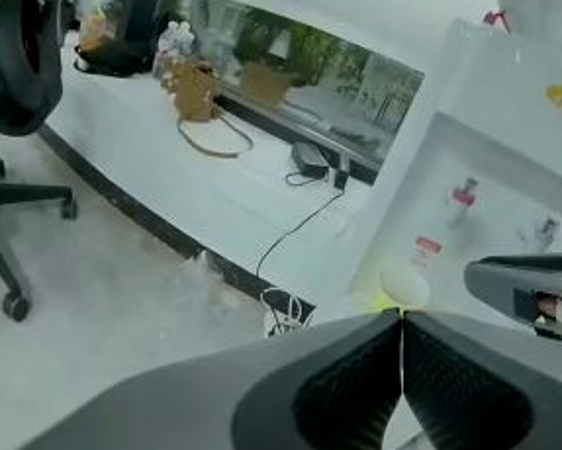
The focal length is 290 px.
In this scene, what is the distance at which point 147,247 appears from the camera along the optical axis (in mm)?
1026

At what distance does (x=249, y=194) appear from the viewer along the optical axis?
2.618 feet

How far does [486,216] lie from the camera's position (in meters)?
0.30

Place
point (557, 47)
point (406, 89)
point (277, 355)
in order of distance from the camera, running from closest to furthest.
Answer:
point (277, 355) < point (557, 47) < point (406, 89)

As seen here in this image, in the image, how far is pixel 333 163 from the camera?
2.981 feet

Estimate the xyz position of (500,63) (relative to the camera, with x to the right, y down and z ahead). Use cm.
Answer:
(20.1, -15.5, 20.1)

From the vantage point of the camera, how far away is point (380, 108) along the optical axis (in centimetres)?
92.0

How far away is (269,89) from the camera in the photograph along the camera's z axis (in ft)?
3.54

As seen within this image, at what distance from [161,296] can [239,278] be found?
0.23m

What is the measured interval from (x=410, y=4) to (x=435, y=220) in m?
0.75

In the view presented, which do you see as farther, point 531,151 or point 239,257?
point 239,257

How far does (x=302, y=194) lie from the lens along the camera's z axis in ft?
2.52

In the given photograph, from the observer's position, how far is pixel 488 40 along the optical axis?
19.8 cm

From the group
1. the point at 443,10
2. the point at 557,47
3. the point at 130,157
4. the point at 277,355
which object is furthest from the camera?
the point at 130,157

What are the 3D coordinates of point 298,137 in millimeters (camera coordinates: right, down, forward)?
(50, -291, 987)

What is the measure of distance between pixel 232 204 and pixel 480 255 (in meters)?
0.65

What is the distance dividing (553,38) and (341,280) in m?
0.43

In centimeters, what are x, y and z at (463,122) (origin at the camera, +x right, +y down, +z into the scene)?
(17.8, -10.3, 24.5)

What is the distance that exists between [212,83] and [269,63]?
0.29 meters

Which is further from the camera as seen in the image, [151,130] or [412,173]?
[151,130]

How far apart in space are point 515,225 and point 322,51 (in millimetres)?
890

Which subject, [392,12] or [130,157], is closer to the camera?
[392,12]

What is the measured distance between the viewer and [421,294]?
362mm
